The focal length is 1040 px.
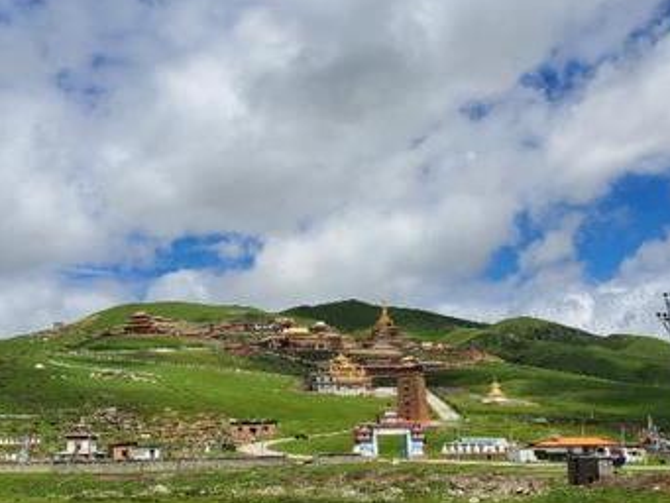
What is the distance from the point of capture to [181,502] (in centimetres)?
7957

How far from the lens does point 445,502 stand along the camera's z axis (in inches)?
3060

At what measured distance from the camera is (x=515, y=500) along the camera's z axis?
78939 millimetres

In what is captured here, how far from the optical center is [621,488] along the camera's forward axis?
80.8 m
